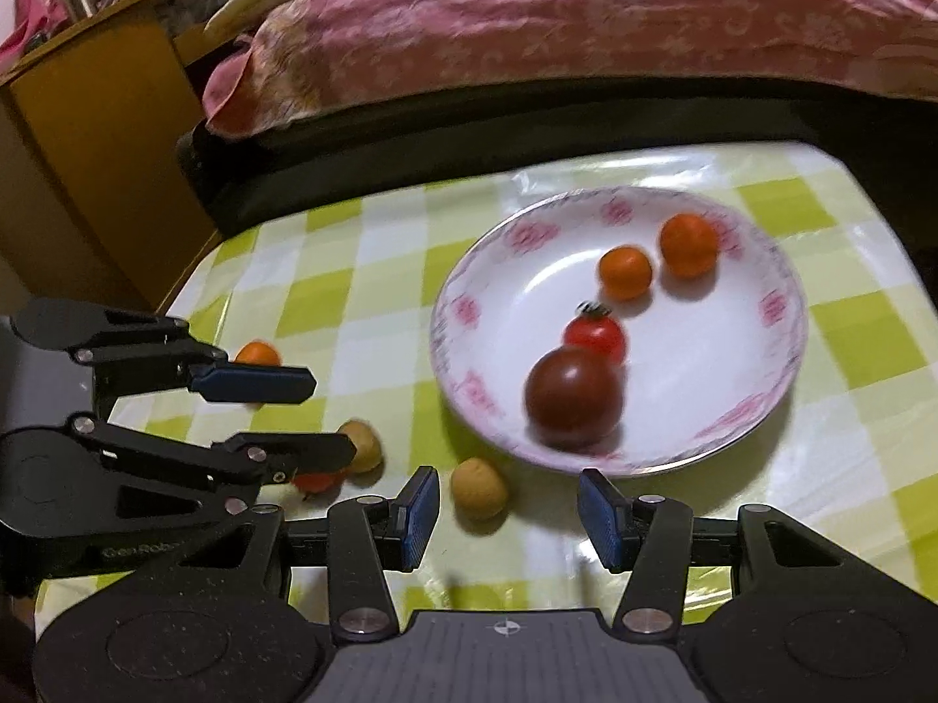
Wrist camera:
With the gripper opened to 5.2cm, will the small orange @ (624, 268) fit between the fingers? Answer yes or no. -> yes
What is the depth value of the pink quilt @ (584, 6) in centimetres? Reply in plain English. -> From the viewpoint of this photo, the pink quilt @ (584, 6) is 27.5cm away.
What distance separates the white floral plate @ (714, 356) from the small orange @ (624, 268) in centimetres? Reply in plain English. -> In the real scene, the white floral plate @ (714, 356) and the small orange @ (624, 268) are separated by 6.6cm, point to point.
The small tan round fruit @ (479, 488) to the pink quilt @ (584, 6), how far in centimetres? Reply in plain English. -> From the small tan round fruit @ (479, 488) to the pink quilt @ (584, 6) it is 32.4cm.
